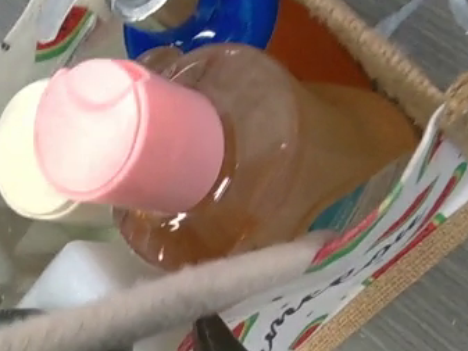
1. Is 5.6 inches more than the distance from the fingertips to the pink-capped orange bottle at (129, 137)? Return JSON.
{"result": true}
